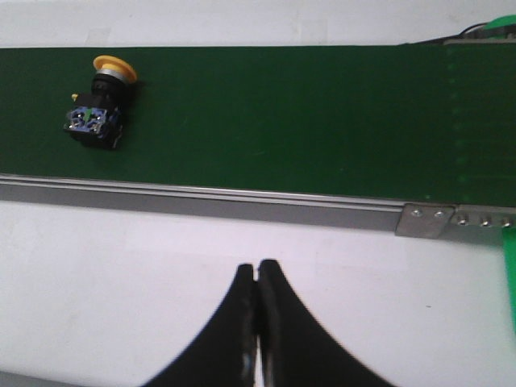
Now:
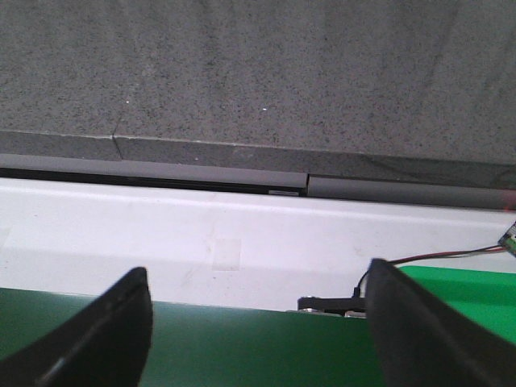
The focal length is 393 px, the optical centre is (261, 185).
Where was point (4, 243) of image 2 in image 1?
[108, 39]
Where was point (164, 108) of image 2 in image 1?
out of view
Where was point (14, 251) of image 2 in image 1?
[118, 44]
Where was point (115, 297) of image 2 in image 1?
on the gripper
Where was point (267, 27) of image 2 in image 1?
out of view
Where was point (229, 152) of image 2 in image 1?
out of view
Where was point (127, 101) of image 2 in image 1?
out of view
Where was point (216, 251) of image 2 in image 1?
[303, 30]
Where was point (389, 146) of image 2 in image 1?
out of view
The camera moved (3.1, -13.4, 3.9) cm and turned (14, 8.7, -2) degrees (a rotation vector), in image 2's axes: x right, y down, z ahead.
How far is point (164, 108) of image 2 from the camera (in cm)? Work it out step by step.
Same point in image 1: out of view, so can't triangulate
Estimated depth ≈ 45.6 cm
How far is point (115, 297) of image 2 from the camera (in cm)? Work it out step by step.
Same point in image 1: it moves with the camera, so can't triangulate
Estimated depth ≈ 9.2 cm
